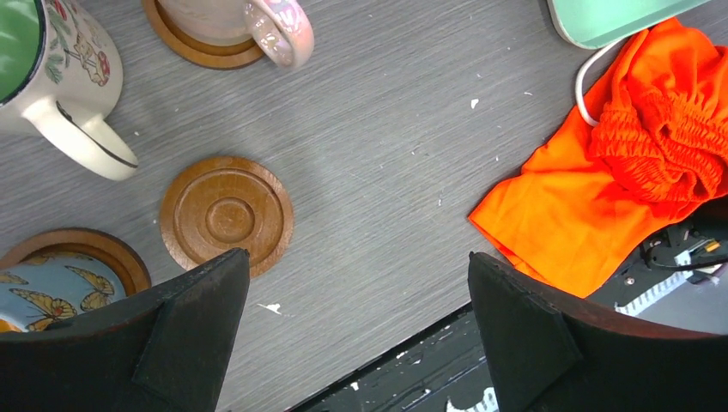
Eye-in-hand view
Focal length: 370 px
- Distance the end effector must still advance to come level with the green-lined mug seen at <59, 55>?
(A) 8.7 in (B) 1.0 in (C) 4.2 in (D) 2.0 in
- (C)
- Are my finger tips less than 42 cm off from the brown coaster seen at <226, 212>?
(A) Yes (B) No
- (A)
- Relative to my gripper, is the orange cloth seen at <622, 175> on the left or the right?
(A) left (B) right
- (B)
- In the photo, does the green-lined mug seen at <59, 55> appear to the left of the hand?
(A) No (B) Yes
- (B)
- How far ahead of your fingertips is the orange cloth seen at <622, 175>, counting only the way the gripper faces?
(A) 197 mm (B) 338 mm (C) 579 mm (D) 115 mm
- (A)
